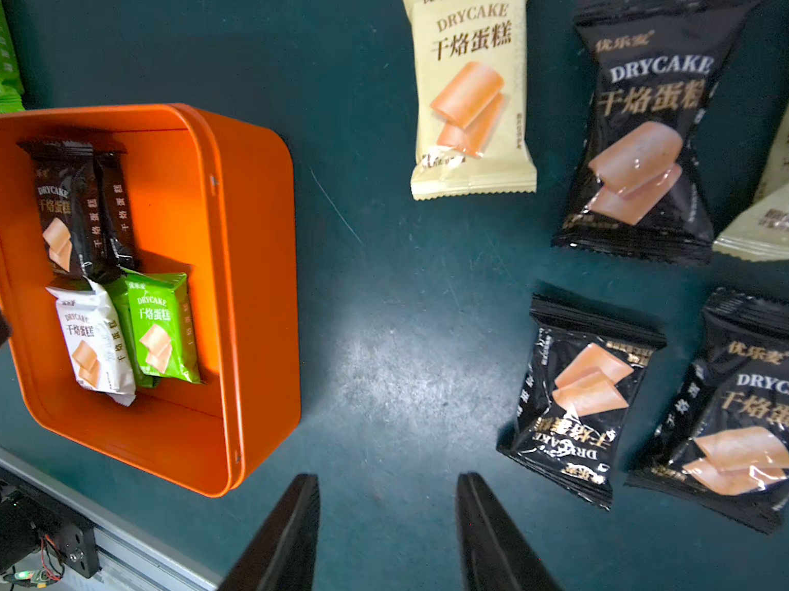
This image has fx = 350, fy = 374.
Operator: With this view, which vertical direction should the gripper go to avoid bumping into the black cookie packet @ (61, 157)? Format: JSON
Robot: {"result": "down"}
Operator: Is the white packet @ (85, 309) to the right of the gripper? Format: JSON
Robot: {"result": false}
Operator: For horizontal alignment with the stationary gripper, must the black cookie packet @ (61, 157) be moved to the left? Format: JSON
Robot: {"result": false}
